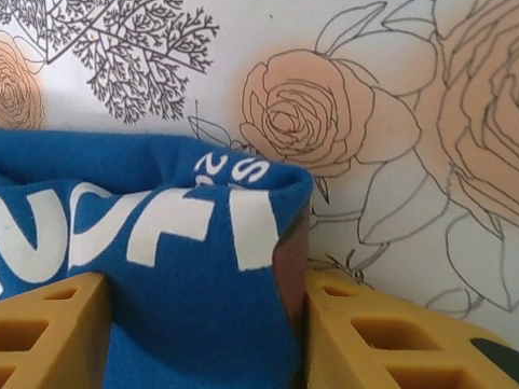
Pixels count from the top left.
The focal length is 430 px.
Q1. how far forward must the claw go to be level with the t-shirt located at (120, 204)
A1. 0.4in.

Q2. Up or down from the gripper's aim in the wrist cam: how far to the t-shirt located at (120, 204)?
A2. Up by 0.7in.

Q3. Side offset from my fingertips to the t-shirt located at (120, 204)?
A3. Left by 0.7in.

